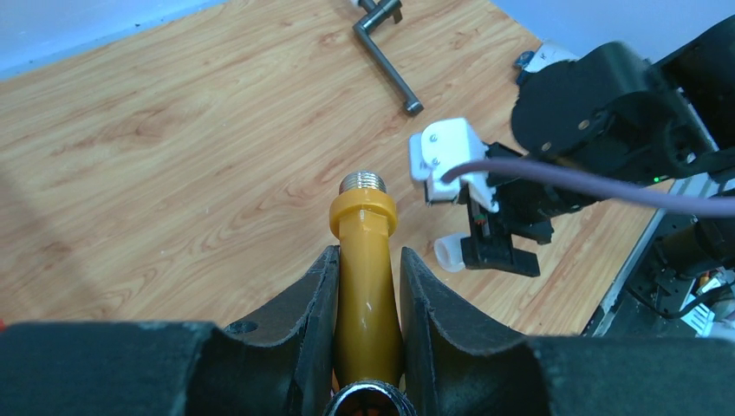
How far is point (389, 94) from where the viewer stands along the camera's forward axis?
0.573 metres

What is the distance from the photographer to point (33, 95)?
1.475 ft

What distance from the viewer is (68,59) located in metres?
0.484

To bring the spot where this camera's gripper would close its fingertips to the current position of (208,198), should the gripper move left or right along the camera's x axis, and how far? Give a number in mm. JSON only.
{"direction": "left", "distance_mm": 192}

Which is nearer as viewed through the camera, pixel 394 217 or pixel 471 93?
pixel 394 217

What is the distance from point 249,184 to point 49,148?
22.5 centimetres

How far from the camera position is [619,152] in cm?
20.8

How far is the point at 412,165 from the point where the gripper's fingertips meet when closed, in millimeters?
139

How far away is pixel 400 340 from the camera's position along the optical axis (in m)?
0.114

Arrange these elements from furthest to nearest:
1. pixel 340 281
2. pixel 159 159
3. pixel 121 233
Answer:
pixel 159 159 > pixel 121 233 > pixel 340 281

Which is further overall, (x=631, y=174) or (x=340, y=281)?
(x=631, y=174)

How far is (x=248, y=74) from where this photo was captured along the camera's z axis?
533mm

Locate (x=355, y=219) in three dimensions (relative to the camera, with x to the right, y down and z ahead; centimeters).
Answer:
(-0.7, 0.3, 14.1)

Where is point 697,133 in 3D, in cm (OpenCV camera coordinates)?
(17.4, -4.2, 19.9)

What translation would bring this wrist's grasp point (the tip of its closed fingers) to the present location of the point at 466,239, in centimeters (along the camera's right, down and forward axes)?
(7.6, 0.5, 15.3)

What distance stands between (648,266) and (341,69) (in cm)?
52.4

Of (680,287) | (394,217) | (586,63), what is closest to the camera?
(394,217)

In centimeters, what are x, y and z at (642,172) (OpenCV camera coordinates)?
(16.3, -2.3, 22.5)

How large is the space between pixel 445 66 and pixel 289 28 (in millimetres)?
263

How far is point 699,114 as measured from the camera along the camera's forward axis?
0.700ft

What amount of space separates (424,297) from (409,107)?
0.476m

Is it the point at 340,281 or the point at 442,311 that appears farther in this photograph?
the point at 340,281

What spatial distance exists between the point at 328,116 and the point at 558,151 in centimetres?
38.1

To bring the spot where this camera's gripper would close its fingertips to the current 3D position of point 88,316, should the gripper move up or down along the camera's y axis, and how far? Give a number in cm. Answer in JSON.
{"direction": "down", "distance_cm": 8.4}

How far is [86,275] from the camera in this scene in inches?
14.66

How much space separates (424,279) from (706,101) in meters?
0.212

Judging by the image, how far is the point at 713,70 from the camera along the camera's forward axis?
20.1 centimetres
